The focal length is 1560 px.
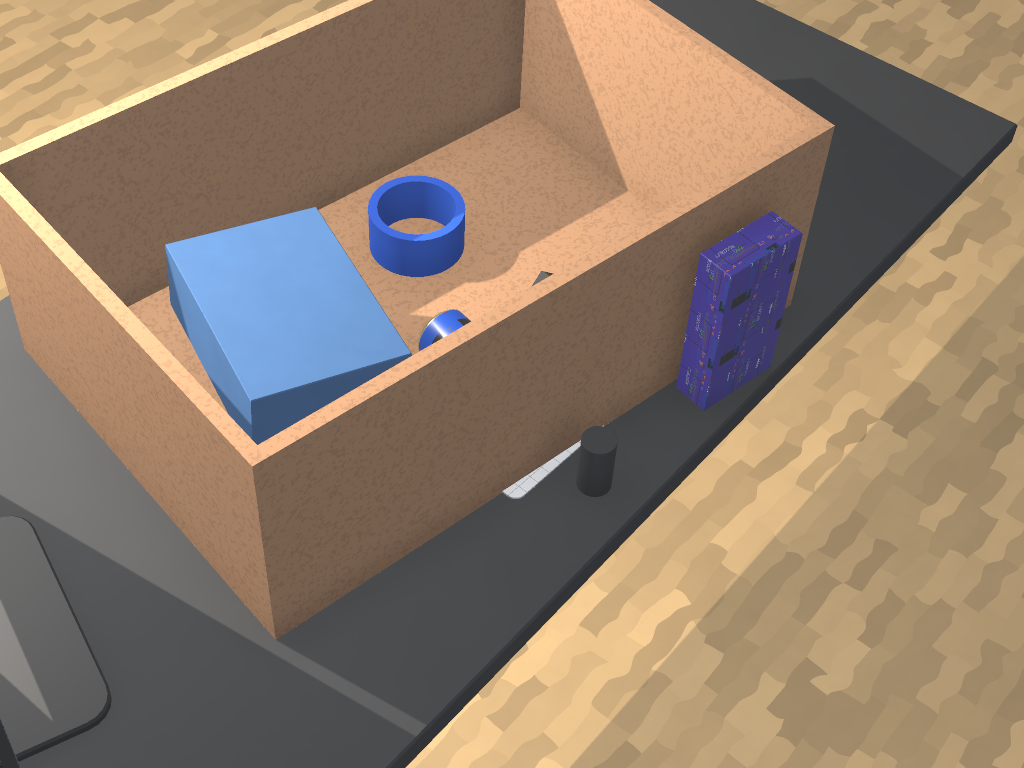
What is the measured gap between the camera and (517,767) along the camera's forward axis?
212.9cm

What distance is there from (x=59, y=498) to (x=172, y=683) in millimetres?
213

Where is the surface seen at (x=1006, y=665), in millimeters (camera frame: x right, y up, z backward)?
(719, -410, -2268)

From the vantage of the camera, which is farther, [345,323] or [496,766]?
[496,766]

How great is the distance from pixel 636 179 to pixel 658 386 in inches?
10.43

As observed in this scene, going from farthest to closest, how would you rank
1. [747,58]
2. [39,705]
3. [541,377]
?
[747,58] > [541,377] > [39,705]

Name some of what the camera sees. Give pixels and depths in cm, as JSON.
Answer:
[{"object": "box", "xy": [279, 319], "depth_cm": 128.7}]

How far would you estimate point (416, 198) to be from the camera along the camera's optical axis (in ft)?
5.07

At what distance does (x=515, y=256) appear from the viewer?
5.025 ft

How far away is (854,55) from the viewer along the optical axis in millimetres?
1778

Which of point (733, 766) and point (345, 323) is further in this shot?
point (733, 766)

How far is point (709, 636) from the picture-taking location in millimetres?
2281

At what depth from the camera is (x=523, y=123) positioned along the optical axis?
166.8 cm

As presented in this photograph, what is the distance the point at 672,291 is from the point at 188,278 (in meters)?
0.41

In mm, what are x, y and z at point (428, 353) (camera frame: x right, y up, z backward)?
(-61, 22, -1146)

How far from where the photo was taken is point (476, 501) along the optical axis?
4.326ft

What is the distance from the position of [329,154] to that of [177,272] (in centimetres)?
26.0

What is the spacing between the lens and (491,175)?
1.61 metres
